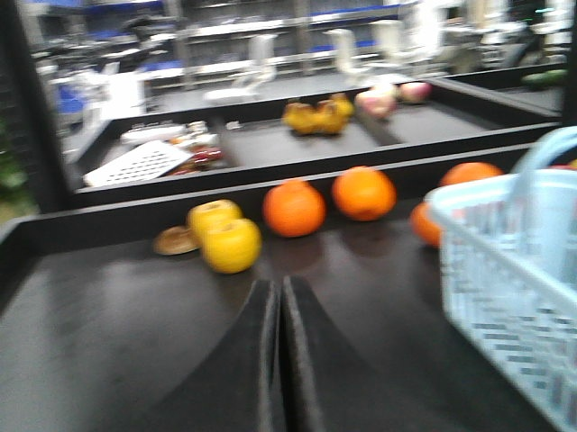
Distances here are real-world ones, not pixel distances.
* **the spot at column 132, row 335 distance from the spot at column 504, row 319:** 415 millimetres
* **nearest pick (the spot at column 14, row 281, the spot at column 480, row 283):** the spot at column 480, row 283
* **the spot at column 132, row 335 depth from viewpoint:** 548 millimetres
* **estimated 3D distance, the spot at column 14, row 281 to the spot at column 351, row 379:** 765 millimetres
